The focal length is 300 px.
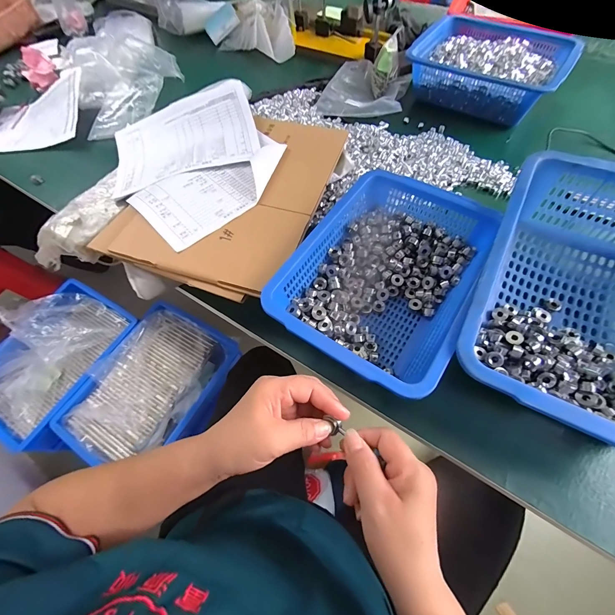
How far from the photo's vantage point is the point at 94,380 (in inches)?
30.90

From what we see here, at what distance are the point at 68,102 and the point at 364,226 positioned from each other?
77.4cm

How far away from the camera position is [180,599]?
198 mm

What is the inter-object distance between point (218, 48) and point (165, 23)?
0.536ft

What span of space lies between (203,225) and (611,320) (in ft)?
2.034

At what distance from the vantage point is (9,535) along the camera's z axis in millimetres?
236

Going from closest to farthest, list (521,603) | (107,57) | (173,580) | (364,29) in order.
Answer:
(173,580) < (107,57) < (364,29) < (521,603)

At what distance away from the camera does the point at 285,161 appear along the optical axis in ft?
1.835

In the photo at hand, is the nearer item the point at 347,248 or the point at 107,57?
the point at 347,248

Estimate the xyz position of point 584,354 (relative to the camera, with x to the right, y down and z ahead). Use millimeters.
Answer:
(370, 63, 402)

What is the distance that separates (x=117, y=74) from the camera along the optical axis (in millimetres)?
751

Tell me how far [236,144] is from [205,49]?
668 millimetres

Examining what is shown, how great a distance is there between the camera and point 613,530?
31.9 centimetres

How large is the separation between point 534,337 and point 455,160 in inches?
15.69

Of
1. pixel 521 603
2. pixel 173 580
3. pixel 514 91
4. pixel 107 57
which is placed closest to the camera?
pixel 173 580

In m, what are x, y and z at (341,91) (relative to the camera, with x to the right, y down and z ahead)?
(0.082, -0.522, 0.729)

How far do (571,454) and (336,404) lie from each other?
31.4cm

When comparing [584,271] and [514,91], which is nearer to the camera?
[584,271]

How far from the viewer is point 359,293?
460 mm

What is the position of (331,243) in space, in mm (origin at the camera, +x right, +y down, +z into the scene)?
(36, -97, 458)

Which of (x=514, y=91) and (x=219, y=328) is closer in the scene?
(x=514, y=91)

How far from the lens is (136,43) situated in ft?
2.579

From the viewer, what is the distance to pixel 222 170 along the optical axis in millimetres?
545
